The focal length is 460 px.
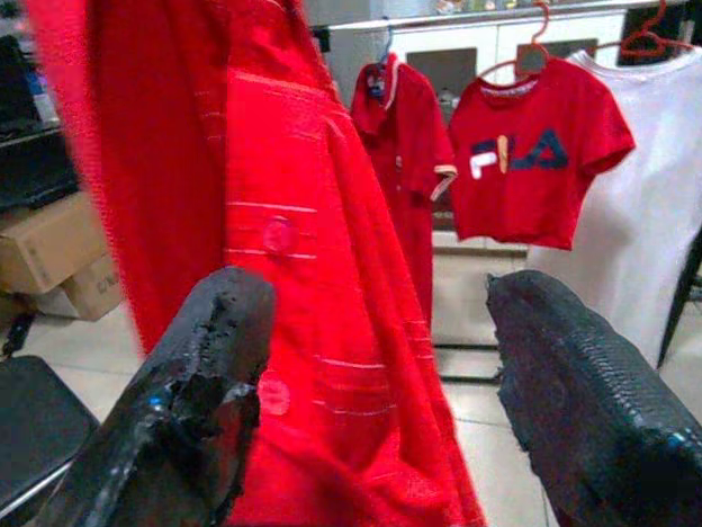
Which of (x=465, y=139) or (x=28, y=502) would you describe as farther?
(x=465, y=139)

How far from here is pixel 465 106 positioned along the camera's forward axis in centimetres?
99.2

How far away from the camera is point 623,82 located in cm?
84.0

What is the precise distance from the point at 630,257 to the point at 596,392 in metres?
1.025

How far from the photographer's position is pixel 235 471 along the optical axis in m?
0.073

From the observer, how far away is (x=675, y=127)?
2.659ft

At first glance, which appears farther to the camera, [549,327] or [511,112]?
[511,112]

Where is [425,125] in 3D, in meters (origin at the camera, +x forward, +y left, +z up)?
(0.864, -0.144, 0.265)

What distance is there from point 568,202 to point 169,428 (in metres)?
0.920

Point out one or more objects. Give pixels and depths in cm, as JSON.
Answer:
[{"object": "red FILA T-shirt", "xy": [534, 162], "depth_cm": 88.5}, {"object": "white T-shirt", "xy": [656, 206], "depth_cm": 86.5}]

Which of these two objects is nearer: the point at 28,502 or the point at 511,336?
the point at 511,336

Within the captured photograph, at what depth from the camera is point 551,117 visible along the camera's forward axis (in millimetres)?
847

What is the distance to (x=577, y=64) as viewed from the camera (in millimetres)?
885

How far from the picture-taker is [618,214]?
92.0cm

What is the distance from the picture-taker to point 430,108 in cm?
84.6

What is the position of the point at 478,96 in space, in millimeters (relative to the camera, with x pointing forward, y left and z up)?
(959, -274, 358)

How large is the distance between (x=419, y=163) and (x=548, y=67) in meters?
0.298

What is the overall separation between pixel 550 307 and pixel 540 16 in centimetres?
94.9
